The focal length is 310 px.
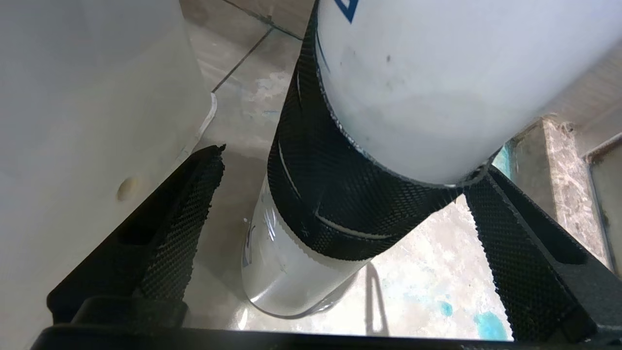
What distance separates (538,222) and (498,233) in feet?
0.04

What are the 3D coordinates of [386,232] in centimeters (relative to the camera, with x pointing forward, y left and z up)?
(9.9, -2.3, -1.8)

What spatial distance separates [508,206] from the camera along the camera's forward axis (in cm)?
9.1

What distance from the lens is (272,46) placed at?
0.39 m

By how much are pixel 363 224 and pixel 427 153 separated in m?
0.03

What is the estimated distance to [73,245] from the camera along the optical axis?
7.24 inches

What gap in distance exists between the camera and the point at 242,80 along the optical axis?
341mm

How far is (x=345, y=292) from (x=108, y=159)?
18.9 cm

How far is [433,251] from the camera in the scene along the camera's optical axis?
0.29 m

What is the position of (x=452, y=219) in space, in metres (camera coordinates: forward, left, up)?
(0.317, -0.142, -0.044)

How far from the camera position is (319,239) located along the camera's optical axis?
0.11 m

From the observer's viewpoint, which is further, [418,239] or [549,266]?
[418,239]

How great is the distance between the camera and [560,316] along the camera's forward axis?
0.233ft

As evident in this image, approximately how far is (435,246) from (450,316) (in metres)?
0.06

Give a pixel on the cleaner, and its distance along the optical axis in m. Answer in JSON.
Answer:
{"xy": [412, 97], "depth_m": 0.063}

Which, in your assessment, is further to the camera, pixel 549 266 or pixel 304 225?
pixel 304 225

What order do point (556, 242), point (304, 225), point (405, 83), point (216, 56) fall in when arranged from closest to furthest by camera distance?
point (405, 83) → point (556, 242) → point (304, 225) → point (216, 56)

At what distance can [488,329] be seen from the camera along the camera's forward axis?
0.26 meters

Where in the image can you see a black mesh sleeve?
(330, 195)
